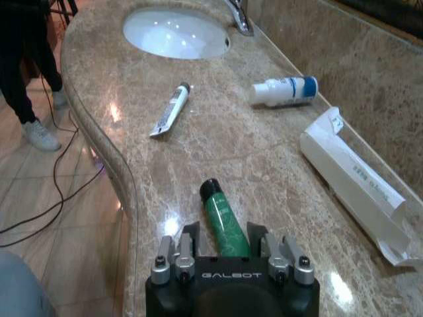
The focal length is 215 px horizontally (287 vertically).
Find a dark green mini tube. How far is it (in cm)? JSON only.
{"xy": [220, 214], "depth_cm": 20.8}
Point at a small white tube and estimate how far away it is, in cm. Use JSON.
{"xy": [170, 109], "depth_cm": 32.5}
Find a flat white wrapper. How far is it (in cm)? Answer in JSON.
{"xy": [353, 174], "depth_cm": 24.2}
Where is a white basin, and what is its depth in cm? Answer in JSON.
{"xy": [175, 33], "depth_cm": 74.1}
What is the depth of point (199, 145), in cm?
30.8
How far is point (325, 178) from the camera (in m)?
0.281
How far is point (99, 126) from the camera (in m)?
0.304
